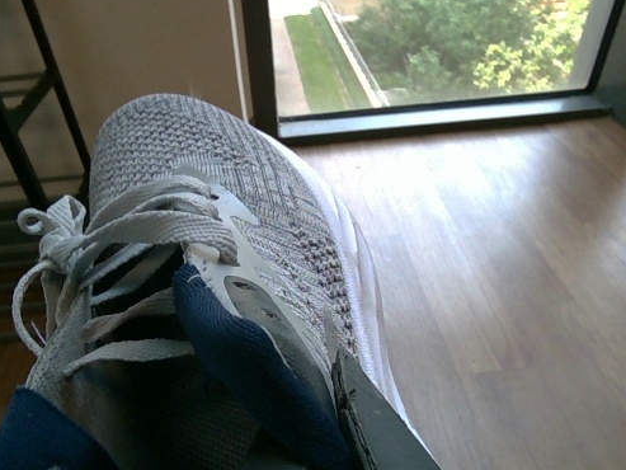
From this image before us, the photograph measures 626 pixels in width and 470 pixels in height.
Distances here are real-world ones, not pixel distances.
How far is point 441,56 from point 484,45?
0.113 metres

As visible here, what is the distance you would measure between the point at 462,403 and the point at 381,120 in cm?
82.2

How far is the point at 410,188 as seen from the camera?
1.058 meters

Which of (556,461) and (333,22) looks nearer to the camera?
(556,461)

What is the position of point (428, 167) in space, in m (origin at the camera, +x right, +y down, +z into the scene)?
(0.251, -0.148, 1.127)

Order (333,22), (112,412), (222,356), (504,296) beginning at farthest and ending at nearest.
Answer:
(333,22), (504,296), (112,412), (222,356)

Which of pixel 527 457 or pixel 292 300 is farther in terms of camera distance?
pixel 527 457

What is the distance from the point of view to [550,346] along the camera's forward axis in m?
0.733

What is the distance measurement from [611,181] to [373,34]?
63.1cm

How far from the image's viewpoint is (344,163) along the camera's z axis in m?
1.150

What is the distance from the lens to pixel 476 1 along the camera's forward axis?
127.1cm

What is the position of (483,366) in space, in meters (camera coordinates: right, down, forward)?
(0.235, 0.182, 0.707)

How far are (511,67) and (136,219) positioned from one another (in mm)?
1448

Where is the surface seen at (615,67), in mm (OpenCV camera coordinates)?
(757, -419, 1323)

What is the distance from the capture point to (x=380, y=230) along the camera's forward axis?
94.4cm

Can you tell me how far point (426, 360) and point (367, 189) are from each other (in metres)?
0.438

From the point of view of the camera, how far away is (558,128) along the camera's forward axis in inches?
49.61

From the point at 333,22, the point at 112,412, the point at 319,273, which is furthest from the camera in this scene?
the point at 333,22

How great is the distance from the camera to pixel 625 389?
26.73 inches

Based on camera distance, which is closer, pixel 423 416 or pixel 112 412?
pixel 112 412

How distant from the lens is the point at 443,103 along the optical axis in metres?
1.372

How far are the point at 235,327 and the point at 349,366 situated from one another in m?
0.028

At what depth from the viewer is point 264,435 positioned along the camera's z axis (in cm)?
7.0
